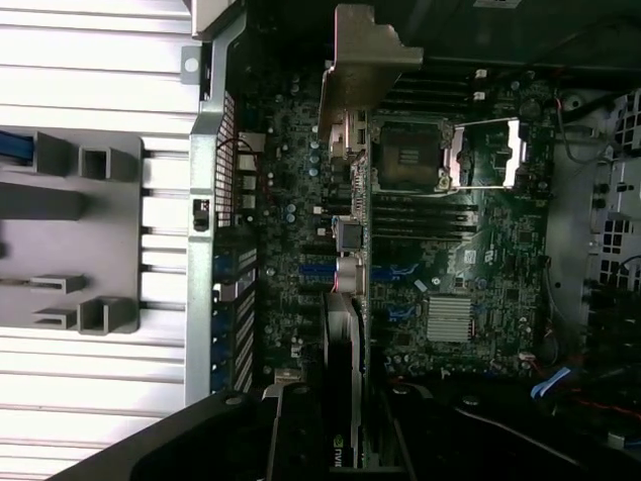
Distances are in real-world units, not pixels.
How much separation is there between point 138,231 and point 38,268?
0.114m

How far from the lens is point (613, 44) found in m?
0.330

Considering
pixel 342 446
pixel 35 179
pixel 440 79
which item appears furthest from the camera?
pixel 35 179

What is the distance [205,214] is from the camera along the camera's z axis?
0.246 metres

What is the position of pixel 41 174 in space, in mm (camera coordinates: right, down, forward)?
(-268, -64, 380)

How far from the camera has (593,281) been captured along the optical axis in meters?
0.406

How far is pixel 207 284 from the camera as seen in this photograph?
9.75 inches

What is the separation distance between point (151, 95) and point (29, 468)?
427 mm

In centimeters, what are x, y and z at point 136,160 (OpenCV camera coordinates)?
(-18.8, -8.2, 40.7)

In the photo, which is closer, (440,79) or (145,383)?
(440,79)

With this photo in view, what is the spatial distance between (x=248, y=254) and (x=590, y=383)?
293 mm

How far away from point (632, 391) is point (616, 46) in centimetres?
29.1

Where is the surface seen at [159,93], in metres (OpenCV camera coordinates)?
(-0.165, -0.150, 0.406)

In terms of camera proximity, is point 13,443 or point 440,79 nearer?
point 440,79

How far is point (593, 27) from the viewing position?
0.302 metres

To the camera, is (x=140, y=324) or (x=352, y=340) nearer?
(x=352, y=340)

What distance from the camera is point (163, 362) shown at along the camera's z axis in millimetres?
422

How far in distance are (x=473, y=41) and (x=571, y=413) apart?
343mm

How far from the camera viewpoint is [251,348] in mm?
379

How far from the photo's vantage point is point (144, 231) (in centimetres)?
41.6

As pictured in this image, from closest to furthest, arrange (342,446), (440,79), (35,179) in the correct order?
(342,446), (440,79), (35,179)

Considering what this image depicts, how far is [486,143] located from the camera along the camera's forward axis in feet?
1.274

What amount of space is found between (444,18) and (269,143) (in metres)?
0.185
